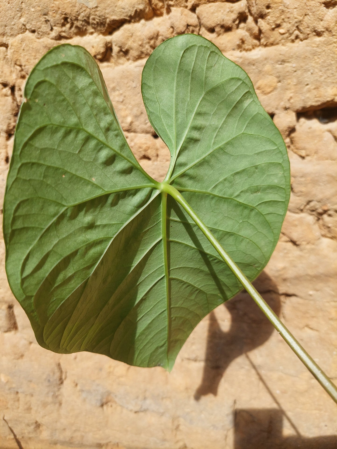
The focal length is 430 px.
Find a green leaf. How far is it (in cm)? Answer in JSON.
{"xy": [125, 216], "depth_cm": 31.2}
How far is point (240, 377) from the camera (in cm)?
45.5
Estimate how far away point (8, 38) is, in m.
0.44
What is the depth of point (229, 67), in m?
0.32
